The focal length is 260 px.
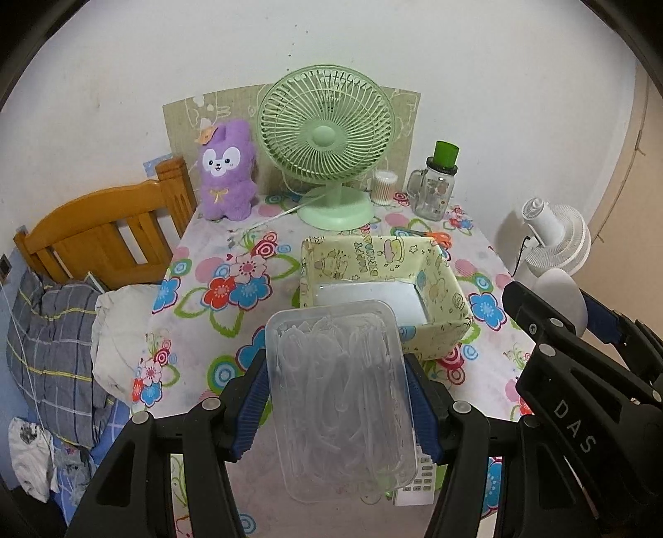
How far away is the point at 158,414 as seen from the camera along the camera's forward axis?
0.255 m

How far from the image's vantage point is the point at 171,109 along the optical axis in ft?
1.247

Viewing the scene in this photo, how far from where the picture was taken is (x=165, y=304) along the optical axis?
37.3 cm

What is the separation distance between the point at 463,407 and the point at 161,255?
32.77 inches

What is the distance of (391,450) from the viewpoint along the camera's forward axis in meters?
0.097

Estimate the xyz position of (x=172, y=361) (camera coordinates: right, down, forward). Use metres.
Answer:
(-0.239, 0.106, 0.309)

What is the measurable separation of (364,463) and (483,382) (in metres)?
0.305

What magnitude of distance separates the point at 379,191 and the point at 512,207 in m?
0.563

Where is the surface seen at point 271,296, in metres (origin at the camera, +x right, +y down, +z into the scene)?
(-0.100, 0.012, 0.396)

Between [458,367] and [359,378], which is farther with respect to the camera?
[458,367]

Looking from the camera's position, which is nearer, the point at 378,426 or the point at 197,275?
the point at 378,426

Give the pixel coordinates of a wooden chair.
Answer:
(100, 236)

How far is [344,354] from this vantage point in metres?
0.118

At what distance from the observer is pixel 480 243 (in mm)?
521

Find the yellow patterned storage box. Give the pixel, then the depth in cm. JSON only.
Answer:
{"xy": [452, 297], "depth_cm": 30.5}

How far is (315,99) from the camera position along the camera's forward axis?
281mm

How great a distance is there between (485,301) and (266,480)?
445 millimetres

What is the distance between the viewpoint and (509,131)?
1.648ft
